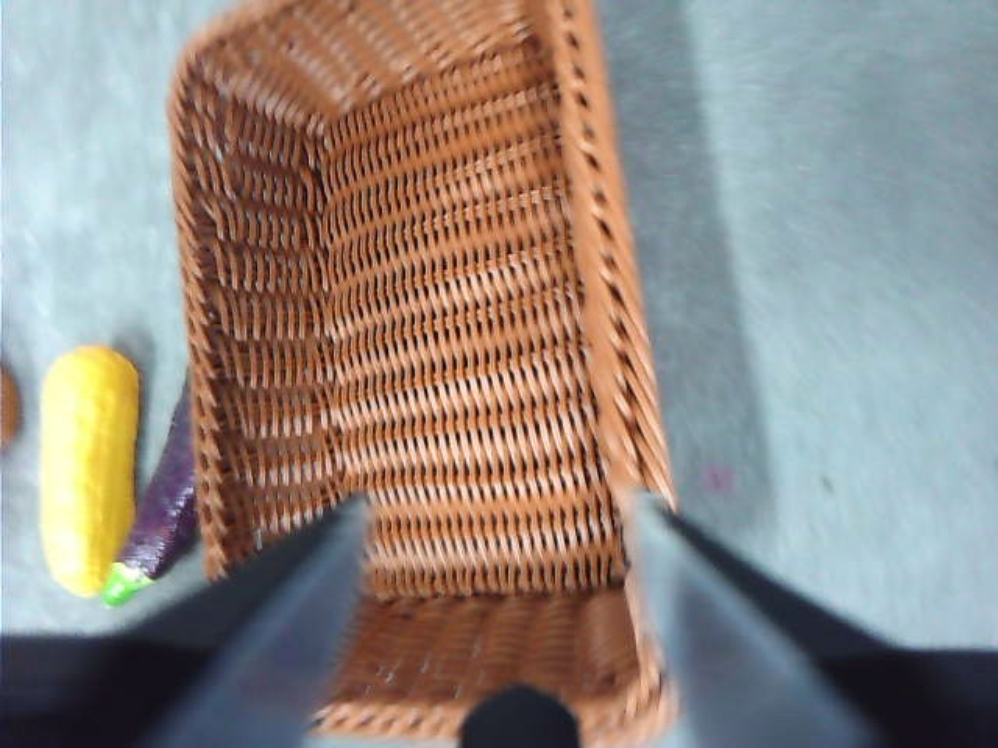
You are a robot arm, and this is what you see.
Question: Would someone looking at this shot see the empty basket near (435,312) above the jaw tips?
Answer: Yes.

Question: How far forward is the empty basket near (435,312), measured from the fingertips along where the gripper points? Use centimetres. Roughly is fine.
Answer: For the fingertips to be even with the empty basket near (435,312), the arm must advance 19 centimetres.

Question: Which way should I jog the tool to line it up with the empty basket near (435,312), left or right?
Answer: From the hand's current position, the empty basket near (435,312) is to the left.

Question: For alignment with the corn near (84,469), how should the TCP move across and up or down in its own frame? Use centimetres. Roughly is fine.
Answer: In gripper coordinates, pointing the fingers straight at the corn near (84,469) calls for a shift of 22 centimetres to the left and 11 centimetres down.

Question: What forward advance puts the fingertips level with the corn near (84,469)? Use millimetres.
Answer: The axial distance from the jaws to the corn near (84,469) is 221 millimetres.

